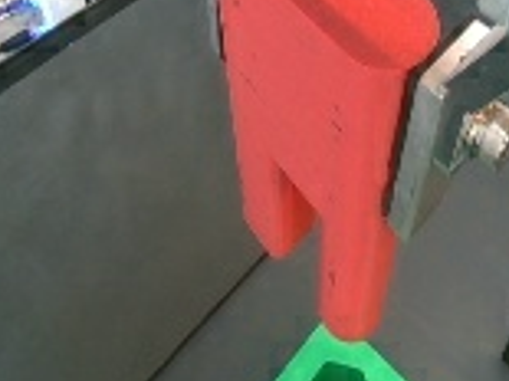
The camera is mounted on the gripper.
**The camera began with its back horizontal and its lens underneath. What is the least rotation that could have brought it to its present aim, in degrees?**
44

